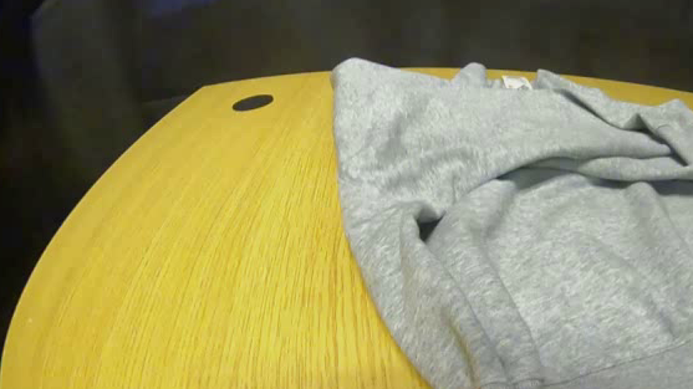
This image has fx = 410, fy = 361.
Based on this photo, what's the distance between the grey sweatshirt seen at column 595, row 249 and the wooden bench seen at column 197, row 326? around 24.5 cm
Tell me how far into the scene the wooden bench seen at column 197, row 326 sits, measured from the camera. around 21.3 cm
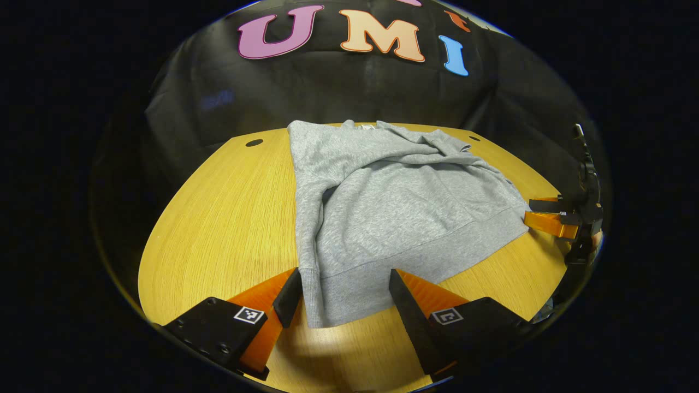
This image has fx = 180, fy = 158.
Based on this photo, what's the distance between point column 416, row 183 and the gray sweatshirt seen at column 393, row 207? around 7.9 cm
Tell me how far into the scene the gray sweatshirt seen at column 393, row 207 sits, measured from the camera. around 22.5 cm
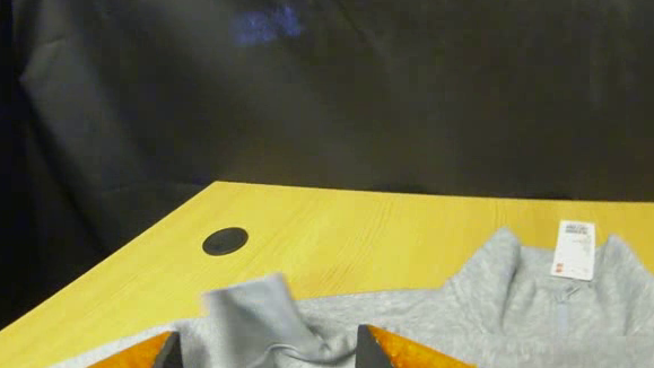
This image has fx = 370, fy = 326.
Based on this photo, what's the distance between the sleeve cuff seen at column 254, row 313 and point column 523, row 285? around 21.2 cm
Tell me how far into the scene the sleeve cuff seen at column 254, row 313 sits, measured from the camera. around 26.5 cm
